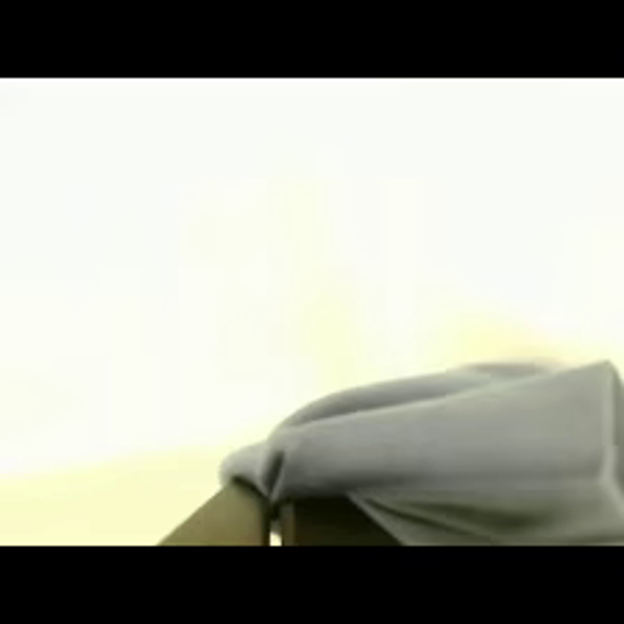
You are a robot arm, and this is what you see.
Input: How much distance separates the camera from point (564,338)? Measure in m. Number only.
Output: 0.375
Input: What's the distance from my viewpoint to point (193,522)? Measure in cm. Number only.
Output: 14.0
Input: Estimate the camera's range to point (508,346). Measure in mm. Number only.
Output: 388
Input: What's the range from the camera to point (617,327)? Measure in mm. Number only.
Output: 364
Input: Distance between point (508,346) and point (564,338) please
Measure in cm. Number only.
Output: 3.1
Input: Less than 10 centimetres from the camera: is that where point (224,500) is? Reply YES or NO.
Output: NO
